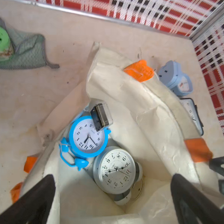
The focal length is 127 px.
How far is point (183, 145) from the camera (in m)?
0.238
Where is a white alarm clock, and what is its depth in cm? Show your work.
Pixel: (115, 170)
Edge pixels: (94, 159), (134, 182)
Apparent size = √((134 − 94)² + (182 − 159)²) = 46 px
Real size ≈ 11.9 cm
Distance = focal length × real size / apparent size = 127 × 11.9 / 46 = 32.9 cm
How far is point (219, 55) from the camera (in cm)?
64.7
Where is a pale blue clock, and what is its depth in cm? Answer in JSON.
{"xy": [176, 78], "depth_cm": 45.6}
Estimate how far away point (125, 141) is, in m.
0.372
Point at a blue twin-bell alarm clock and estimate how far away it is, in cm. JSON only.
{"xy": [88, 137], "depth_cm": 34.6}
